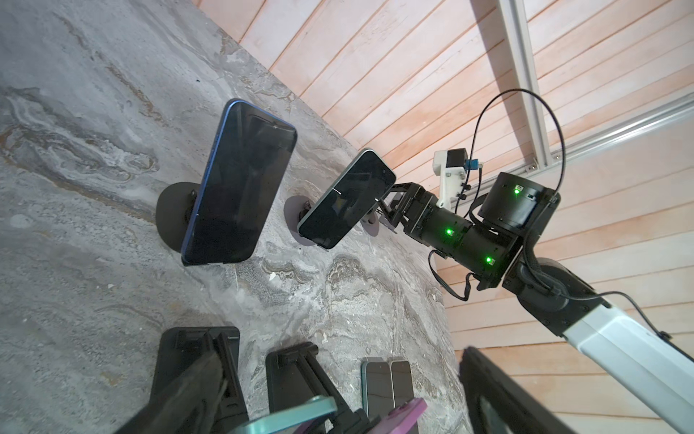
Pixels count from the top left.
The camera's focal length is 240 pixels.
<question>If the wrist camera were remounted upside down, on which side of the blue-edged phone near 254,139 would the gripper show up in its photos, left or right?</question>
<answer>left</answer>
<question>Which image half, right or left, should the arm drop a lid in so it shares a side with the round-based stand near 176,198?</question>
<answer>left</answer>
